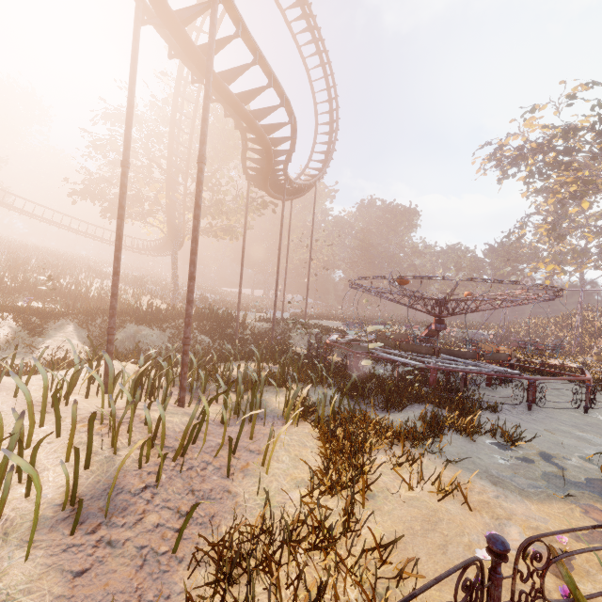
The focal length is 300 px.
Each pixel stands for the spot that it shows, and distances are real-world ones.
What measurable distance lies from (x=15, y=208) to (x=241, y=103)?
131 feet

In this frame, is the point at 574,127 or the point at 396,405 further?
the point at 574,127

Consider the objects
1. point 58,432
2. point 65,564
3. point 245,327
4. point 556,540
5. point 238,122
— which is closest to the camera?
point 65,564

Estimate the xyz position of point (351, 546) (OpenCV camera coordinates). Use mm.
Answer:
(535, 2604, 3199)

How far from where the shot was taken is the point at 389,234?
229 feet

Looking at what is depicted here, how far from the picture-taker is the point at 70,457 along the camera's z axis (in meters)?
4.20

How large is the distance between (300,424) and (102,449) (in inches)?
161

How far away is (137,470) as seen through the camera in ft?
13.8

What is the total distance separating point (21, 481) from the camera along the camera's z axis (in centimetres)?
365

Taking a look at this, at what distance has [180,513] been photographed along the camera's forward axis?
379cm

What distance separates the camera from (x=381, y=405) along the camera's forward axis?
945 cm

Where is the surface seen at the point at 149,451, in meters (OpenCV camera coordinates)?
(-2.20, 2.17, 4.36)

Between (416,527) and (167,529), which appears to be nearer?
(167,529)

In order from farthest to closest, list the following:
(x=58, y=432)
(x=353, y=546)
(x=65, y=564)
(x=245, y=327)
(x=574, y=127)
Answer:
(x=574, y=127), (x=245, y=327), (x=58, y=432), (x=353, y=546), (x=65, y=564)

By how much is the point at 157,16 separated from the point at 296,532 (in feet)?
32.9

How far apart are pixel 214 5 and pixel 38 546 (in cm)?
963

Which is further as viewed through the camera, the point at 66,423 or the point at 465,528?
the point at 66,423

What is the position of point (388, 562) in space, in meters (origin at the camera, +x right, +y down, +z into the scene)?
(0.92, 2.72, 3.13)

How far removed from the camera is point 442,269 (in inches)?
3054

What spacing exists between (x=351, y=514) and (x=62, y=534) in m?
3.29

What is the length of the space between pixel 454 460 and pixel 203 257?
228 feet

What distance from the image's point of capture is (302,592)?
290 cm

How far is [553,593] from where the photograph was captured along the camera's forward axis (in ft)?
10.2
